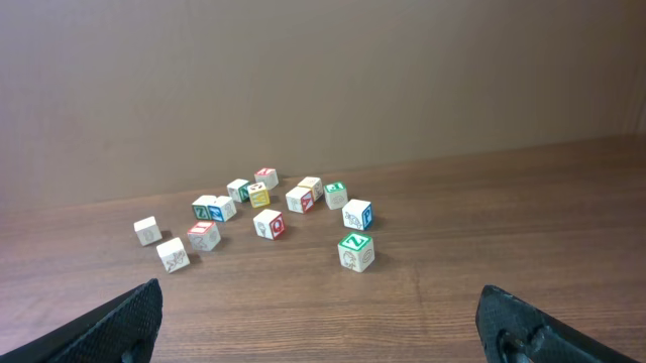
- the plain engraved cube at pixel (355,245) distance (gripper tips): 28.3 cm
- the pale cube at pixel (174,256) separation from fingertips: 38.6 cm
